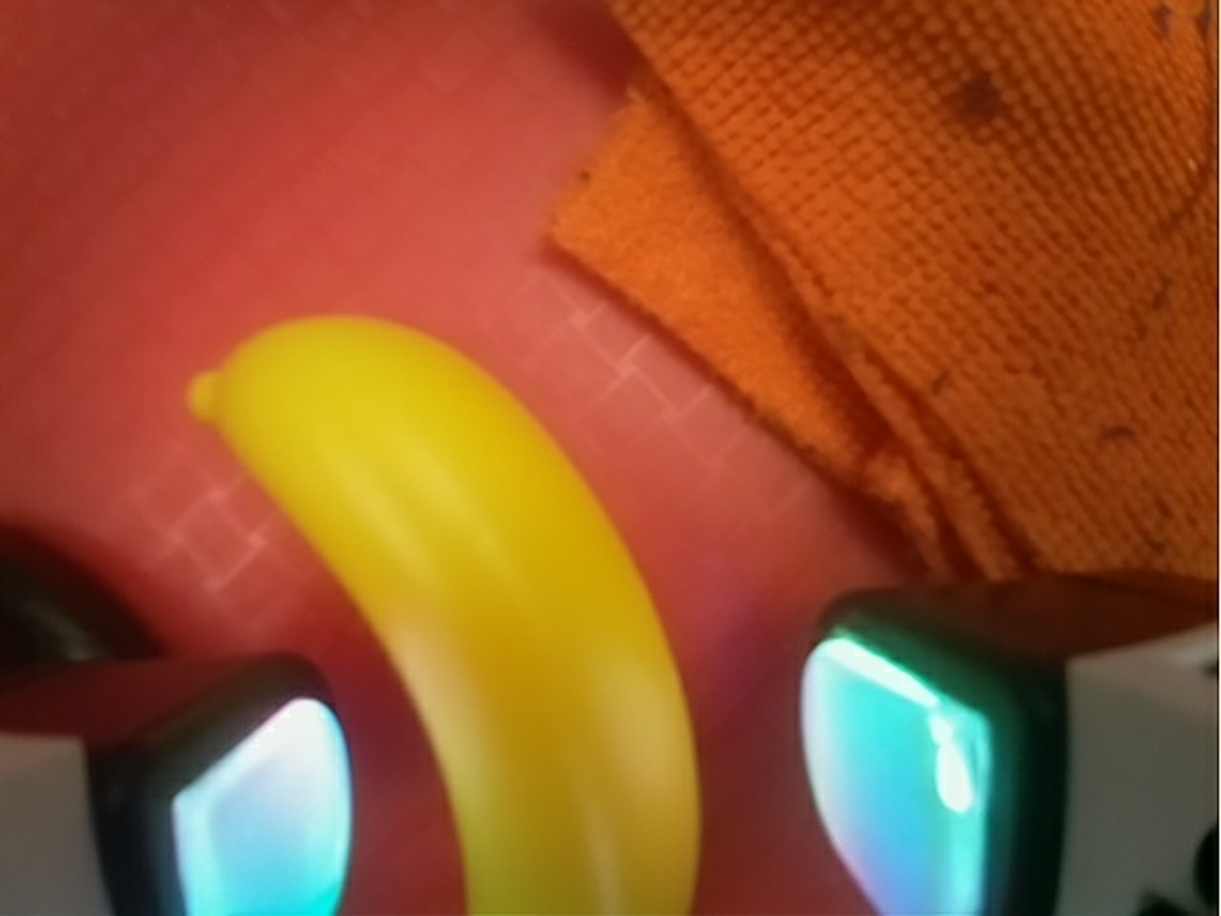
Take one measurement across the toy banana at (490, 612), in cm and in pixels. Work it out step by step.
Real size ≈ 2.4 cm
Edge pixels: (395, 665), (621, 541)
Apparent size = √((621 - 395)² + (665 - 541)²) = 258 px
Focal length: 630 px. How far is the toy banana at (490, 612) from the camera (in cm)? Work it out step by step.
Depth = focal length × real size / apparent size = 630 × 2.4 / 258 = 5.9 cm
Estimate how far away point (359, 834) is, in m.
0.08
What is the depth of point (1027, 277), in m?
0.06
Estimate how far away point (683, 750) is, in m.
0.06
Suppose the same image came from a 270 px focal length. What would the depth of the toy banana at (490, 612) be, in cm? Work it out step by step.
Depth = focal length × real size / apparent size = 270 × 2.4 / 258 = 2.5 cm
